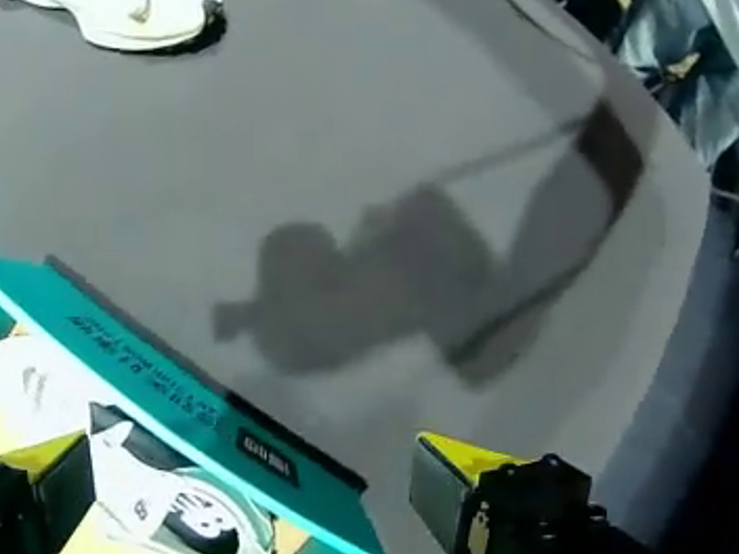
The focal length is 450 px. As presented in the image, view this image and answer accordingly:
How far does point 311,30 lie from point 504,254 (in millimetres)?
297

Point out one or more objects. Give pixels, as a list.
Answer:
- shoebox (179,391)

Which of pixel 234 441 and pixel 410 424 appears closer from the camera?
pixel 234 441

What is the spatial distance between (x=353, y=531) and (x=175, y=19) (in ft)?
1.468

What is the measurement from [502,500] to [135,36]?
0.440 meters

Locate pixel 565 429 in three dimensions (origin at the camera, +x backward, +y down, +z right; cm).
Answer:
(-45.3, 16.8, 23.2)

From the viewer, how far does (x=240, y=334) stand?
376mm

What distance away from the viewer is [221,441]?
0.905 ft

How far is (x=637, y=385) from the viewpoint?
48.3 cm

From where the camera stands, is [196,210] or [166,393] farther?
[196,210]

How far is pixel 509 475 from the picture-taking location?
0.083 m

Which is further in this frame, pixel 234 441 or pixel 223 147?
pixel 223 147

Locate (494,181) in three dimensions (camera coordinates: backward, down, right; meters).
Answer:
(-0.437, -0.096, 0.131)

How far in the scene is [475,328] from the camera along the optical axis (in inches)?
16.82

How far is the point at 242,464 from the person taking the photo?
26.3cm

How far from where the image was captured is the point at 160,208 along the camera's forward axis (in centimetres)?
36.3

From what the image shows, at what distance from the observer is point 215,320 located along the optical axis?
371 mm

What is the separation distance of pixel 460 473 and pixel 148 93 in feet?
1.373
